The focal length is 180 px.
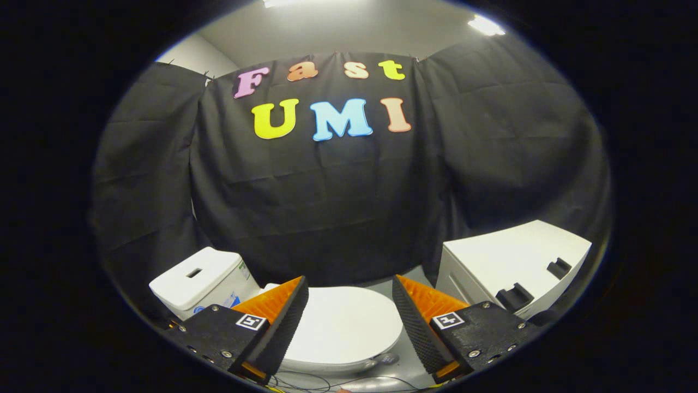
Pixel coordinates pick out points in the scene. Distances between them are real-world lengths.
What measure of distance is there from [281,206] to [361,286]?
0.820 m

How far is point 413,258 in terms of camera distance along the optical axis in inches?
47.89

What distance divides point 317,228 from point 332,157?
48.7 cm

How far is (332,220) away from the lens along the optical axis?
104.3cm

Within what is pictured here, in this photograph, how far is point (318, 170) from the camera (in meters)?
1.007

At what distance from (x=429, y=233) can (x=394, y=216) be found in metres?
0.316

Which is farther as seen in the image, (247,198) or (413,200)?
(413,200)

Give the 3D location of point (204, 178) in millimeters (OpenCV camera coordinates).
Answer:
(-990, -189, 861)

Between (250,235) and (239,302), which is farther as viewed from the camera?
(250,235)

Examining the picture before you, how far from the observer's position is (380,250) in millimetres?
1131

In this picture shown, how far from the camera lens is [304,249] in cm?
104.8

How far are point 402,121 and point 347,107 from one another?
378mm

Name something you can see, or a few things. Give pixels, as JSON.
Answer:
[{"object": "white tank", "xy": [199, 281]}, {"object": "white cabinet", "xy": [512, 262]}]

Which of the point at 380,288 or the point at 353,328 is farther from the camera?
the point at 380,288

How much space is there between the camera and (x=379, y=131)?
102.7 cm

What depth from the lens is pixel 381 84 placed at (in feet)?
3.334

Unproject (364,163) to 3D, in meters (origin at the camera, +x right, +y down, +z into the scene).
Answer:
(0.061, -0.272, 1.030)

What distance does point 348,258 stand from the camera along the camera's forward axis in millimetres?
1100
